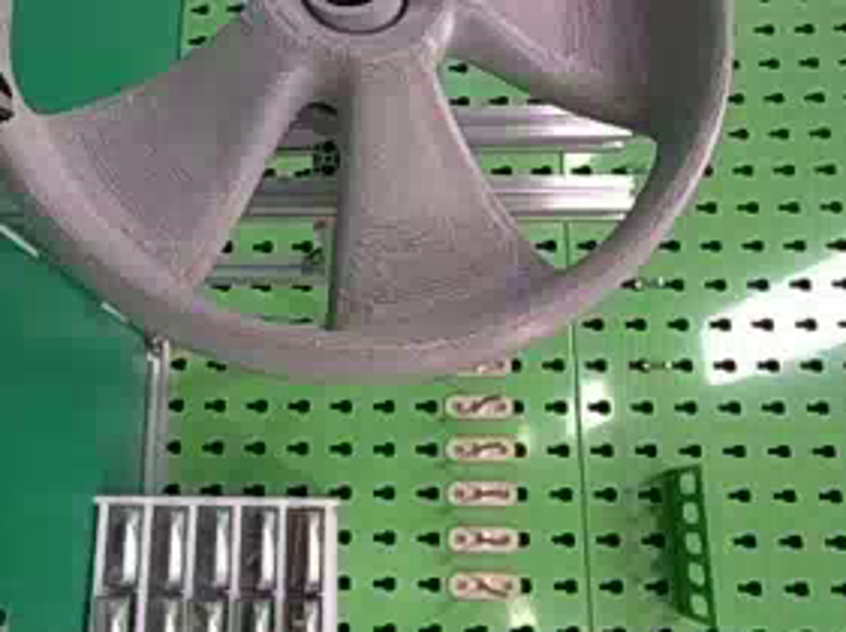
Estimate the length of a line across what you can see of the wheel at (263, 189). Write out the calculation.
Actual size: about 23.0 cm
Edges: (19, 189), (693, 189)
Apparent size = 693 - 19 = 674 px
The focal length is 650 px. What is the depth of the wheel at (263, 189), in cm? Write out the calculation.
Distance = focal length * actual size / apparent size = 650 * 23.0 / 674 = 22.2 cm
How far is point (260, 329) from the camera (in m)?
0.212
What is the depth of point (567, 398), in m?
0.753
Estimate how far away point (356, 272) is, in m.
0.239
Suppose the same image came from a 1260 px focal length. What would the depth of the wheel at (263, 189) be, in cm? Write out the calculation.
Distance = focal length * actual size / apparent size = 1260 * 23.0 / 674 = 43.0 cm
